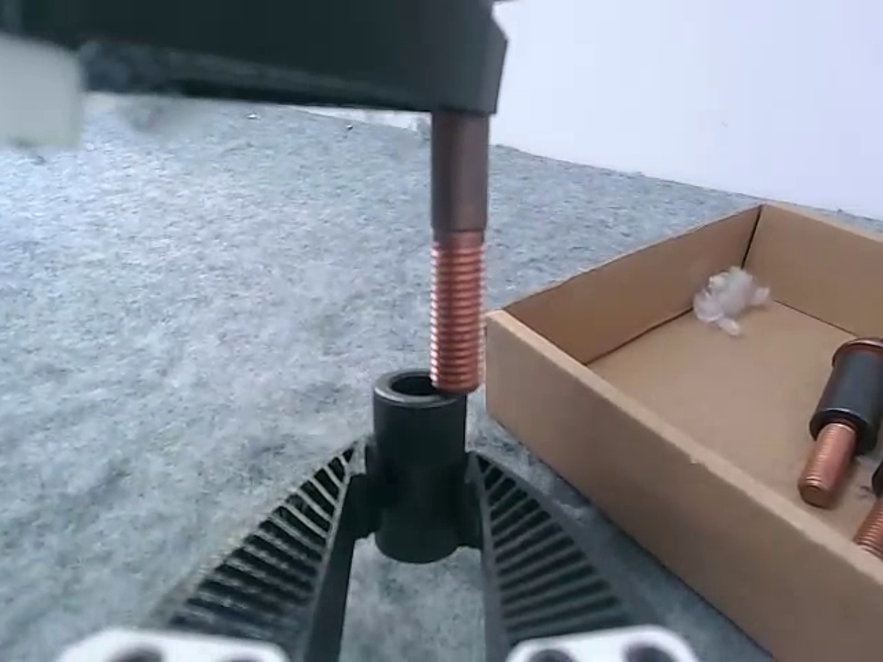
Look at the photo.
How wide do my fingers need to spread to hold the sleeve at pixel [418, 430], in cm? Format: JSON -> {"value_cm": 1.8}
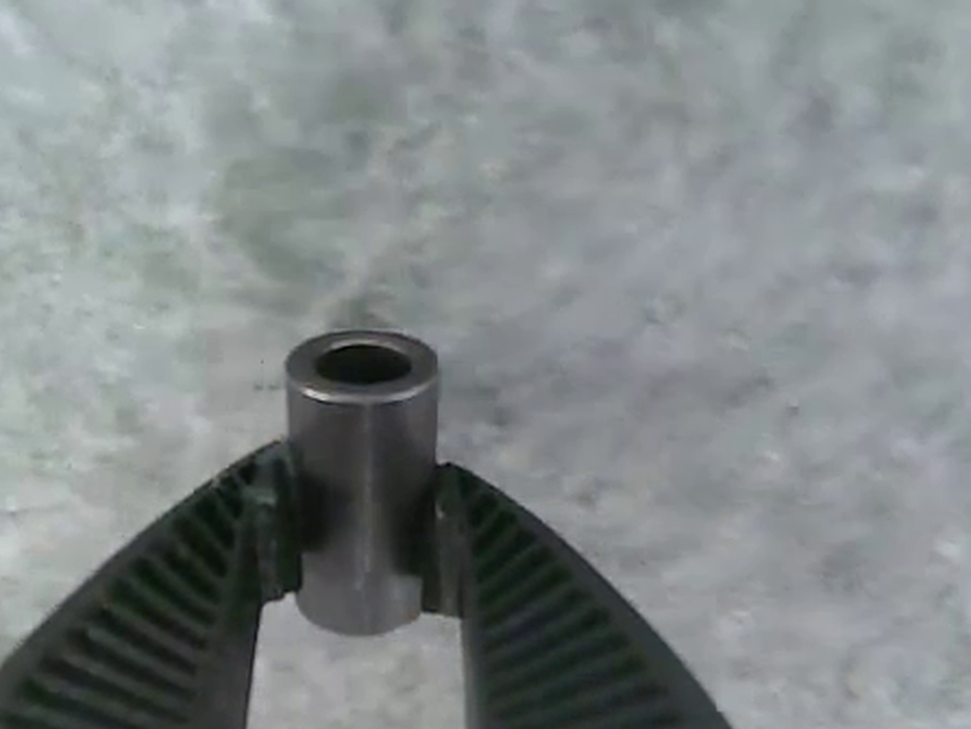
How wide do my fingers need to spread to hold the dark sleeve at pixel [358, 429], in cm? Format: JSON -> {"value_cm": 1.6}
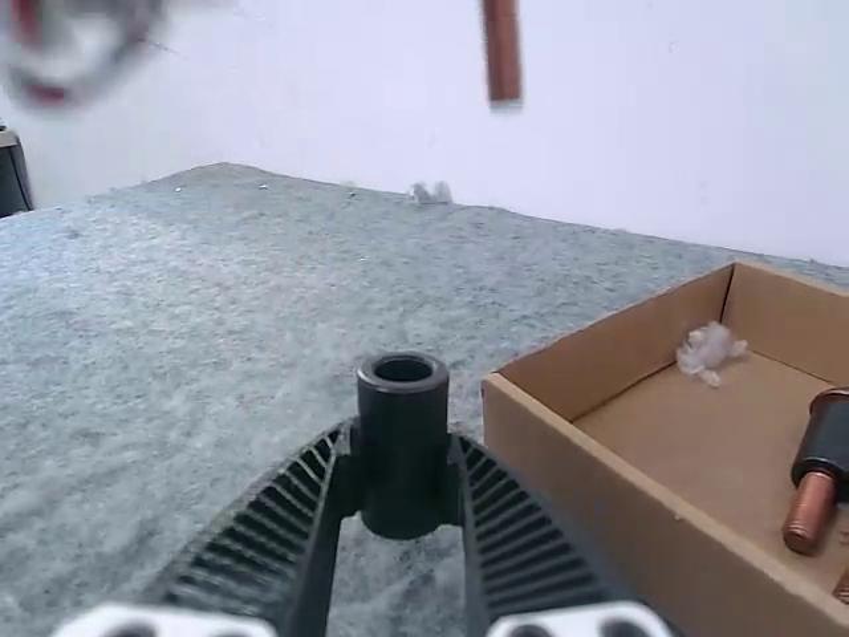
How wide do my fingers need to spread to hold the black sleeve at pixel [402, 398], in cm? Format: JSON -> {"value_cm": 1.8}
